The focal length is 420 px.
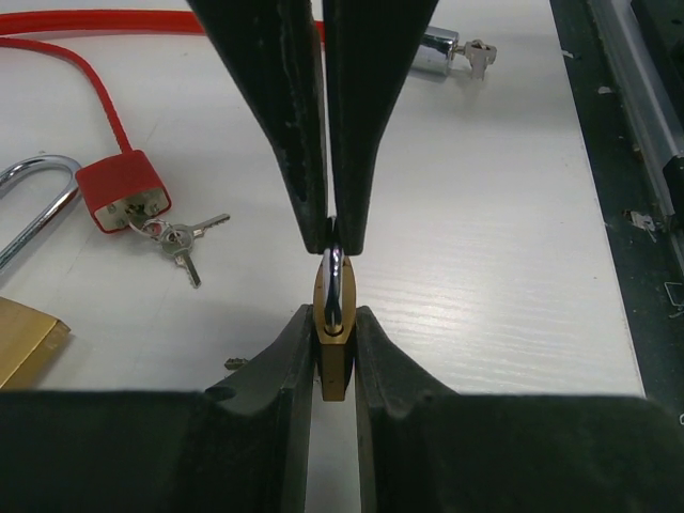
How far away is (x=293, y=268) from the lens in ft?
0.598

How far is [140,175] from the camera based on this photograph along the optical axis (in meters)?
0.190

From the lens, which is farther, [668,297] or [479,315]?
[668,297]

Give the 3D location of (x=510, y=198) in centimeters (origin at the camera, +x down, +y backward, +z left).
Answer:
(-3.2, -20.3, -8.1)

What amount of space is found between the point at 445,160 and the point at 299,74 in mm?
164

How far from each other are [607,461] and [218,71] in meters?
0.289

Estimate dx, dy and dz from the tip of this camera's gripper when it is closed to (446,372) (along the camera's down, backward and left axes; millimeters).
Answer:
(23, -7, -42)

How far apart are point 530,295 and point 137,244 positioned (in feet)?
0.577

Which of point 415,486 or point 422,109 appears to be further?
point 422,109

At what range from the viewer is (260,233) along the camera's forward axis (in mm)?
193

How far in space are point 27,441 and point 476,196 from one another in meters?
0.200

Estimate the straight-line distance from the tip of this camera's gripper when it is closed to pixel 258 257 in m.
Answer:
0.055

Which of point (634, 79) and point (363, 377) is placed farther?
point (634, 79)

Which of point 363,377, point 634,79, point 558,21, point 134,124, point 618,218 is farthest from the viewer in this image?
point 558,21

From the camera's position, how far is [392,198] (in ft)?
0.668

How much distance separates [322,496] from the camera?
0.441 feet

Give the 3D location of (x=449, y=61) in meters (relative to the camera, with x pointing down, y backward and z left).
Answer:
(-0.121, -0.247, -0.063)

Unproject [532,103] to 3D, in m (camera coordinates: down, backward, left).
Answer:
(-0.094, -0.243, -0.111)

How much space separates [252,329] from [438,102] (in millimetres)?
171

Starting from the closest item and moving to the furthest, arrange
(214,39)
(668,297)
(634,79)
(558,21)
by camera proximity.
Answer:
(214,39) < (668,297) < (634,79) < (558,21)

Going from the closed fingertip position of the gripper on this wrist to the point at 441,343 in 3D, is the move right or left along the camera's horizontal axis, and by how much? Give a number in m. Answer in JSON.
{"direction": "right", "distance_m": 0.042}

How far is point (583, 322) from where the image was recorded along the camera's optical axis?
16.7 cm

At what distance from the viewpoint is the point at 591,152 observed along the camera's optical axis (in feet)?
0.802

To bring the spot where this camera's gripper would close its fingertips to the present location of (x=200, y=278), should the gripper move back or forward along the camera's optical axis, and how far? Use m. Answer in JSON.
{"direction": "forward", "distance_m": 0.031}

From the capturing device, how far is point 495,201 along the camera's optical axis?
0.202 meters

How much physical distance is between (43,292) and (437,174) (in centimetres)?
19.0

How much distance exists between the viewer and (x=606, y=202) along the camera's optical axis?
0.223 m
